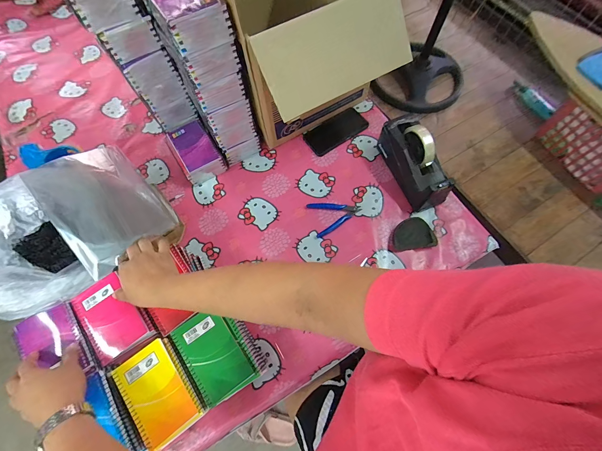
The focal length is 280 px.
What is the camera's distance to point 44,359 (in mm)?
444

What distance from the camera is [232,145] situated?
26.22 inches

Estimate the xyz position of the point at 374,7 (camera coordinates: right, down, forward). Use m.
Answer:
(0.131, -0.390, 0.506)

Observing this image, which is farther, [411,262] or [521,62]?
[521,62]

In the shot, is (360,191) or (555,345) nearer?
(555,345)

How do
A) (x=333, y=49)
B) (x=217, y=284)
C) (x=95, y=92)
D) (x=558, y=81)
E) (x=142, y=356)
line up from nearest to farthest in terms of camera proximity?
(x=217, y=284) → (x=142, y=356) → (x=333, y=49) → (x=95, y=92) → (x=558, y=81)

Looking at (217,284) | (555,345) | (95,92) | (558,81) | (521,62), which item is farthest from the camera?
(521,62)

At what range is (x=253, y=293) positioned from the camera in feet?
1.107

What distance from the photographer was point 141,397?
433 millimetres

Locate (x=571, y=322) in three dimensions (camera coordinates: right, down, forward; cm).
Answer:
(15.4, 5.5, 16.1)

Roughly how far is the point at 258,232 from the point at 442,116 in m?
0.863

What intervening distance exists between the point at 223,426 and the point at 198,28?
0.663m

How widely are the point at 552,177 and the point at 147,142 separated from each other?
1.429 m

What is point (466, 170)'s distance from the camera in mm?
1067

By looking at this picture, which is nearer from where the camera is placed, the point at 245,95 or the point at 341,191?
the point at 245,95

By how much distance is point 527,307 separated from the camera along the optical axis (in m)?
0.179

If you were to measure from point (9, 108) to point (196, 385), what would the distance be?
0.914 meters

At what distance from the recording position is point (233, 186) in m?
0.690

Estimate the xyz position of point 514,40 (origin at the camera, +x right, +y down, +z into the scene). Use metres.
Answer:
(0.865, -0.747, 1.147)

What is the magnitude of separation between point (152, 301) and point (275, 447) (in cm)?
95.3

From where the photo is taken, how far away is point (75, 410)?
35.6 cm

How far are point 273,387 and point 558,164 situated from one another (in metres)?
1.317

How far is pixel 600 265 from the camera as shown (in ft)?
3.286
